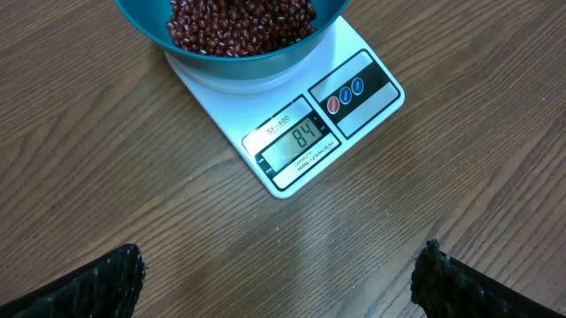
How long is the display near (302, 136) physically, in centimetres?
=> About 5.1 centimetres.
